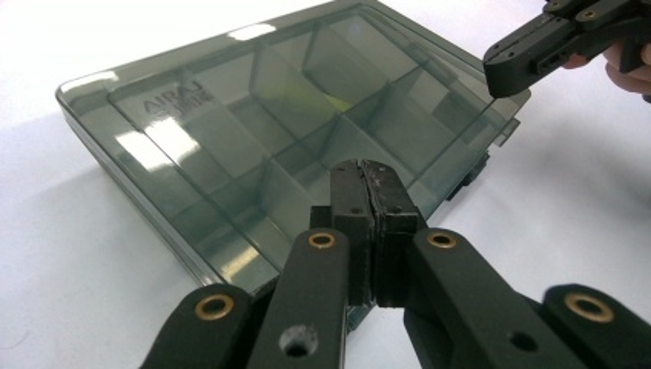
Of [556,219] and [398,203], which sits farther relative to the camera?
[556,219]

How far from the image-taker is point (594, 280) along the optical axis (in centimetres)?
22.1

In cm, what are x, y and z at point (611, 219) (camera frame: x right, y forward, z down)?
(22.6, 26.1, 2.7)

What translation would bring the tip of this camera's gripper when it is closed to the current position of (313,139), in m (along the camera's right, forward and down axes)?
(-0.016, 0.068, -0.026)

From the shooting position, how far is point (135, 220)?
154mm

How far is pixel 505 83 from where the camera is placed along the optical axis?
0.614 feet

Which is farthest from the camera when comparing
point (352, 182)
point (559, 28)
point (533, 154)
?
point (533, 154)

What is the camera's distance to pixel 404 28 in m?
0.240

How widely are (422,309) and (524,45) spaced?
0.177 m

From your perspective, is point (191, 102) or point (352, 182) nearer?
point (352, 182)

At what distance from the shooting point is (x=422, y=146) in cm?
20.5

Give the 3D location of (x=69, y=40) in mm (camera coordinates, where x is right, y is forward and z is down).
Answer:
(-151, 196, -85)

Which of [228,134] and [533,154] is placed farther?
[533,154]

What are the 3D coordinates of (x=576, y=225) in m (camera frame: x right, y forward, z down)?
(0.186, 0.244, 0.030)

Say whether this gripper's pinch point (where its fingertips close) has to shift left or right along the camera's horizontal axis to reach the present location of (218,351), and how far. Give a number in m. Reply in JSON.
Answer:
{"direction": "left", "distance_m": 0.026}

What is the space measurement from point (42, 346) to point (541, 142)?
34.8cm

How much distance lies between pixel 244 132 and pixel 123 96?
5.5 cm

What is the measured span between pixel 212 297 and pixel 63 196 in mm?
134

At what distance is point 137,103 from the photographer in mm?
146

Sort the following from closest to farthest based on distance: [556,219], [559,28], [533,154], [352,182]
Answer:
1. [352,182]
2. [559,28]
3. [556,219]
4. [533,154]

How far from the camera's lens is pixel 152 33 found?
0.717ft

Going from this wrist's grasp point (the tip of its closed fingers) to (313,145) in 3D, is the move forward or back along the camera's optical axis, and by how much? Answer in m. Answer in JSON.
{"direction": "forward", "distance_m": 0.076}

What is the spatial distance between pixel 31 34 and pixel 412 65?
0.230 m

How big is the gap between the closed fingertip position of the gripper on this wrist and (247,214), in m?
0.079

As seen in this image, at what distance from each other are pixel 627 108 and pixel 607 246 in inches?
8.72

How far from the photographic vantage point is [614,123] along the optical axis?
342mm

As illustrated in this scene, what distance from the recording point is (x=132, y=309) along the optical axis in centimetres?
13.6
